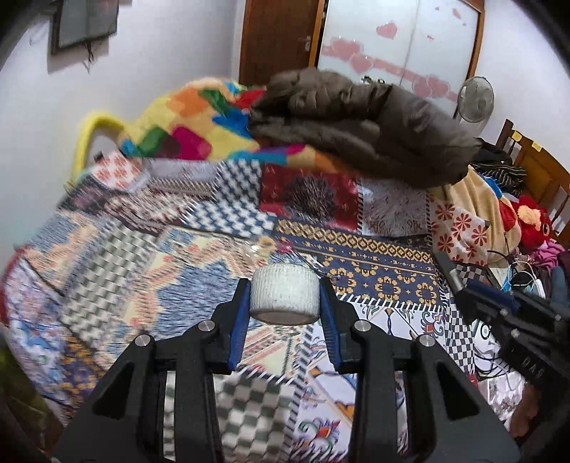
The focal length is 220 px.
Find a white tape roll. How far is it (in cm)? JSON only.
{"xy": [284, 296], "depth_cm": 9.7}
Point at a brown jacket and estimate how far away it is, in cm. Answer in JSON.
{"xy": [383, 129], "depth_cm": 33.5}
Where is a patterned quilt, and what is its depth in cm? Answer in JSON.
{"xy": [155, 238], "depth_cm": 30.0}
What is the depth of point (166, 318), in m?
0.216
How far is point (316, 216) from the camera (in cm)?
43.2
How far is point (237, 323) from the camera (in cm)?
8.2
